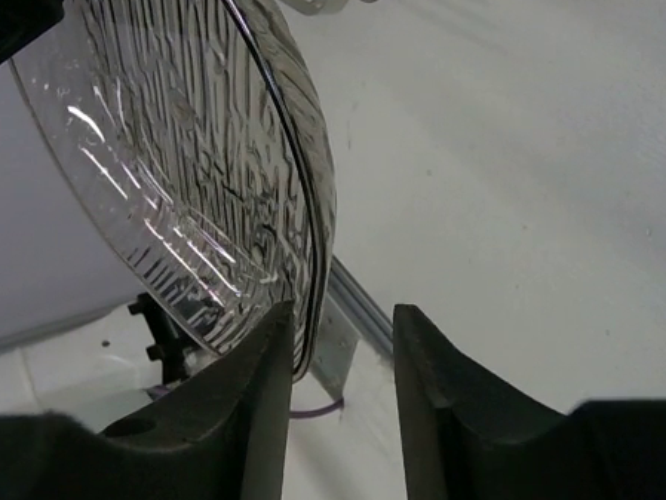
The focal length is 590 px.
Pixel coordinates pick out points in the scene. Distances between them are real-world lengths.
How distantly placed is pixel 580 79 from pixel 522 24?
0.156ft

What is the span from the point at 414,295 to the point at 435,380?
0.37m

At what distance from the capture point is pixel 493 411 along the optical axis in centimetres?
7.9

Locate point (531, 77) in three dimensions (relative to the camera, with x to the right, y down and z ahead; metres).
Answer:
(0.111, -0.096, 0.318)

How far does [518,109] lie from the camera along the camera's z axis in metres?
0.33

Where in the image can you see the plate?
[166,106]

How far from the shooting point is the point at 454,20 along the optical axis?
353 mm

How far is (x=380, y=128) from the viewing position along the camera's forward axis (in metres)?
0.44

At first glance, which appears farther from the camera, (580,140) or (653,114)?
(580,140)

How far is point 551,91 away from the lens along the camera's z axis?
1.016ft

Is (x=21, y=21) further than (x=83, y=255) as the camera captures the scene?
No

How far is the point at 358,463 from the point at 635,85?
467mm

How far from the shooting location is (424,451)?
95 mm

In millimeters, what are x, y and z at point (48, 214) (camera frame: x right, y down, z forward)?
(-355, -45, 734)

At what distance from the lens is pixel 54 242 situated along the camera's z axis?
2.513 ft

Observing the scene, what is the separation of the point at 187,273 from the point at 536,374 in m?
0.25

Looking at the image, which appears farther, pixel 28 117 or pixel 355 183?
pixel 28 117

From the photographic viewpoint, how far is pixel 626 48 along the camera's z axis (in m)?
0.27
